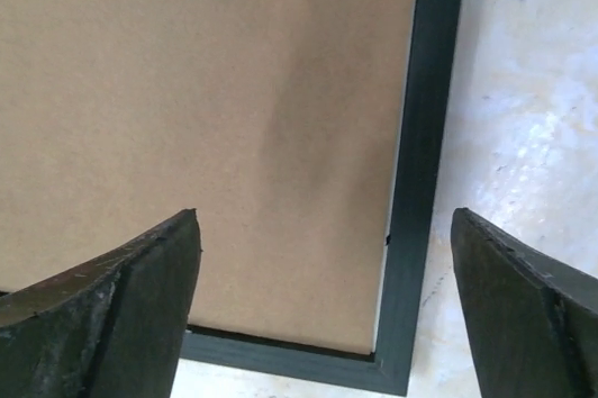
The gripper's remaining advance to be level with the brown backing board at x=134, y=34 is 0.085 m.
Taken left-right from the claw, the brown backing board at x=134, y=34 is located 0.080 m left.
